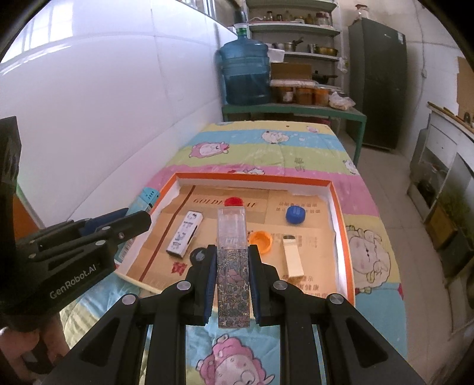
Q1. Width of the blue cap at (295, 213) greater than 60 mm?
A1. No.

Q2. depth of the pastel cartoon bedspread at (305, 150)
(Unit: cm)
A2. ~45 cm.

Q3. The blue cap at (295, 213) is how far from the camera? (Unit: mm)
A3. ~259 mm.

